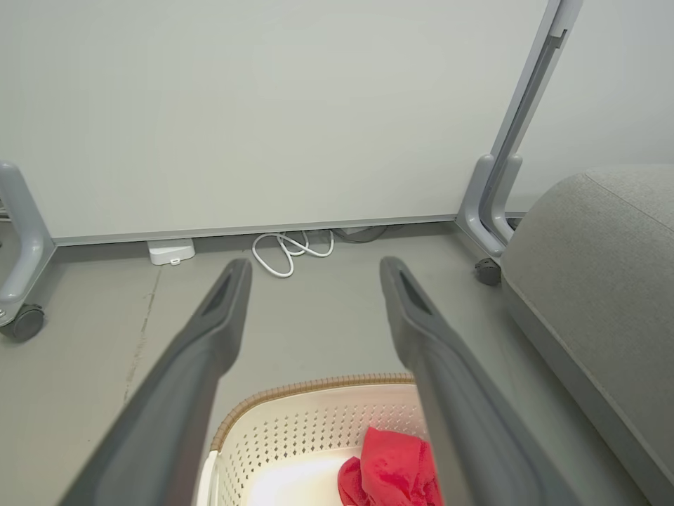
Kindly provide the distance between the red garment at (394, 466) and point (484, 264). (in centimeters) 53.9 cm
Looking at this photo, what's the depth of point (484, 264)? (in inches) 31.9 in
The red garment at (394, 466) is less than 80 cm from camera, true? yes
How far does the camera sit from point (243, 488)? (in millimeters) 423 mm
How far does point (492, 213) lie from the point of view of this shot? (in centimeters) 89.6 cm
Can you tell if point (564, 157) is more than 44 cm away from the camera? yes
